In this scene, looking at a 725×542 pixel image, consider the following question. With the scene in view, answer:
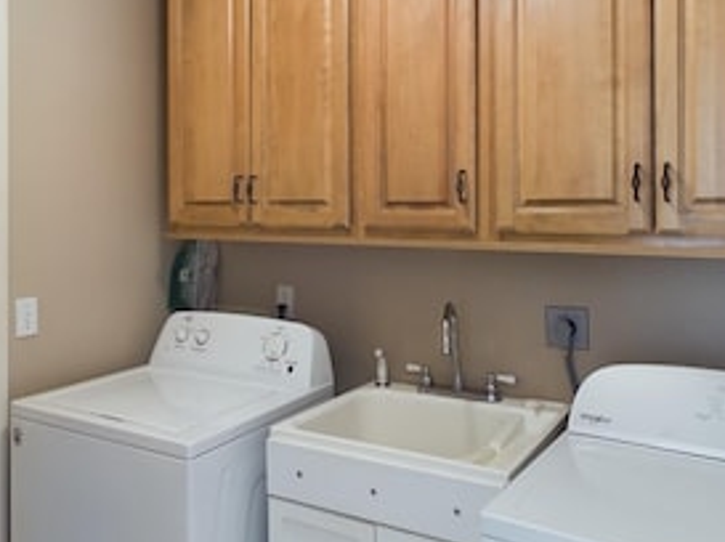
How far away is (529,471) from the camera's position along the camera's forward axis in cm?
158

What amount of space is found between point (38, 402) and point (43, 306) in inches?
11.9

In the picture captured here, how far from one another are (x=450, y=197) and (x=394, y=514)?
74cm

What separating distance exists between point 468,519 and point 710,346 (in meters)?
0.75

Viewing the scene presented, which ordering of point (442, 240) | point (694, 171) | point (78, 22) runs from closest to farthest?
point (694, 171)
point (442, 240)
point (78, 22)

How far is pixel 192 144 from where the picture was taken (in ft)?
7.57

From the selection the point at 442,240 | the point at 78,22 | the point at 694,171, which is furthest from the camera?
the point at 78,22

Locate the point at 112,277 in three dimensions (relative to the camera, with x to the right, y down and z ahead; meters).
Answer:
(-0.82, 0.01, 2.43)

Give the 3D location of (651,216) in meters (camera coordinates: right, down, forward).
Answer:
(0.61, -0.12, 1.59)

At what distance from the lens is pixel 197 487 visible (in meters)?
1.76

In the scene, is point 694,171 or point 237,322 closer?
point 694,171

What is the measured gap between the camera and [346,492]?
1.74m

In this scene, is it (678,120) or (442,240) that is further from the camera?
(442,240)

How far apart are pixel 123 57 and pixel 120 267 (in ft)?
2.29

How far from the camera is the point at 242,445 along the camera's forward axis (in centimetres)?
190

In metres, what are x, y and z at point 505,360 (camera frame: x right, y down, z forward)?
(0.40, 0.24, 2.13)

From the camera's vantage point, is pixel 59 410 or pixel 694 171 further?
pixel 59 410

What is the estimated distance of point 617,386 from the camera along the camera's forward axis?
1749 millimetres

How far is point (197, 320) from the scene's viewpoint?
242 centimetres

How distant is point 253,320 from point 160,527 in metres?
0.68

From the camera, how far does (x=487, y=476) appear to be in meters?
1.57

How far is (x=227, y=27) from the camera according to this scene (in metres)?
2.18

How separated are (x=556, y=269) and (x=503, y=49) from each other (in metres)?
0.63
